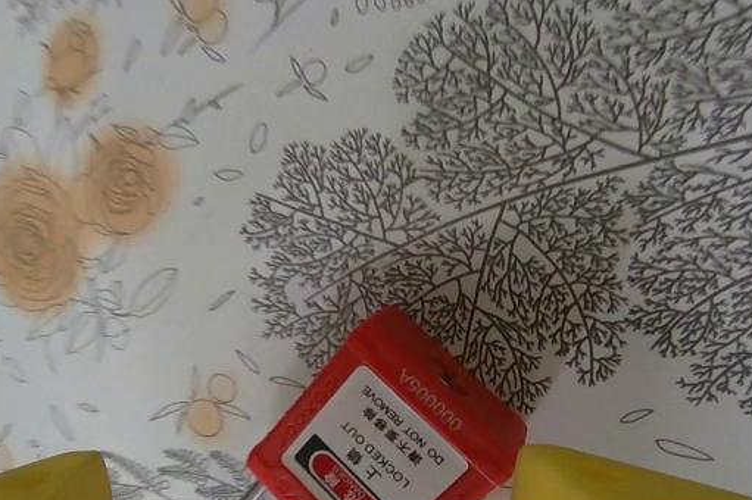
Prompt: Would a straight-line move of 4 centimetres from the gripper's fingertips be too short to reach the padlock? Answer yes or no.
Response: No

Prompt: In this gripper-camera shot, is the white sticker positioned more than 5.4 centimetres from the fingertips, measured point to point? Answer yes or no.
Response: No

